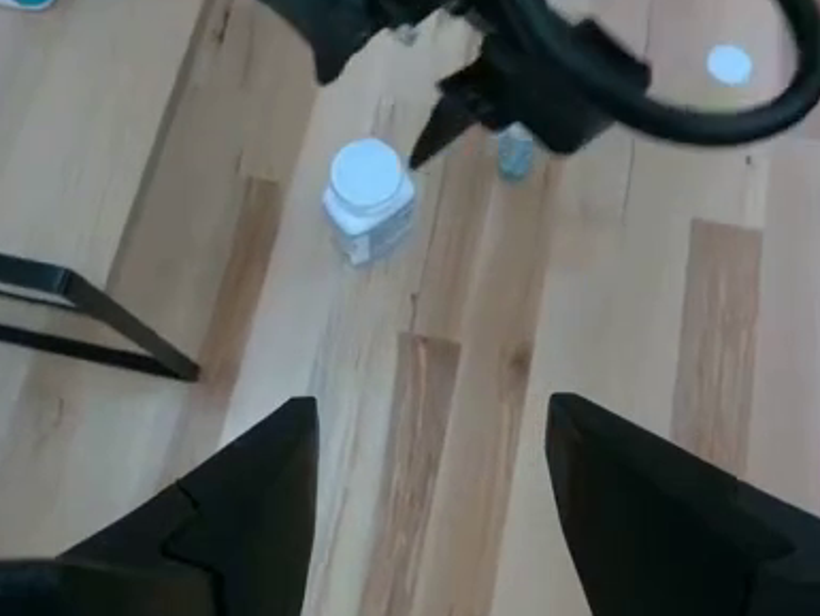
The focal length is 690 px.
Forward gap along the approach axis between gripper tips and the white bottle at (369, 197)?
That'd be 27.3 centimetres.
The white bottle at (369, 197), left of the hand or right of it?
Left!
